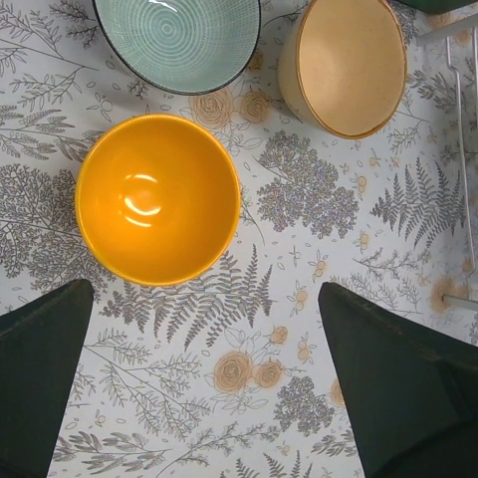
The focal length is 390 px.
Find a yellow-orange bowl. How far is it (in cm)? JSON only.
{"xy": [157, 198], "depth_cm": 28.6}
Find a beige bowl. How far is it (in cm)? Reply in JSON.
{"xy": [343, 59], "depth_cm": 34.3}
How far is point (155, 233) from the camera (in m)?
0.28
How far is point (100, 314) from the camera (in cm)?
30.4
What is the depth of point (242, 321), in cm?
35.8
